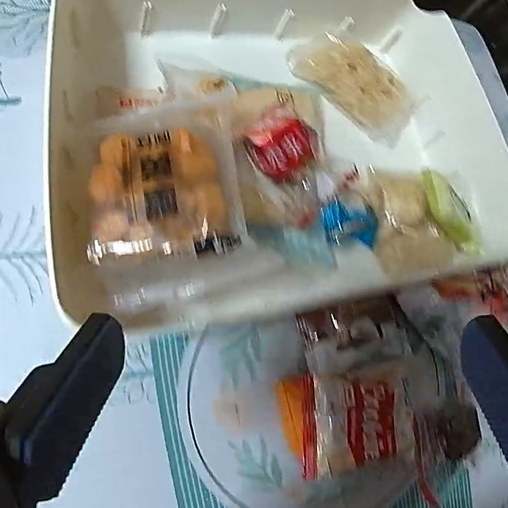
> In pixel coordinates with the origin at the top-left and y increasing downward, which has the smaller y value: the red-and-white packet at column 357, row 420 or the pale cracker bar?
The pale cracker bar.
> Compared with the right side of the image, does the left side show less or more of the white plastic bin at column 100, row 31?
More.
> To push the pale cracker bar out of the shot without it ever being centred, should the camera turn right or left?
Left.
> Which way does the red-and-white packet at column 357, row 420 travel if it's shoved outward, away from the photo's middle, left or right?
Right.
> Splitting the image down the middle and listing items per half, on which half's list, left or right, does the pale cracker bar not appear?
Left.
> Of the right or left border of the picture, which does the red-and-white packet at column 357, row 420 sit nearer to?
Right.
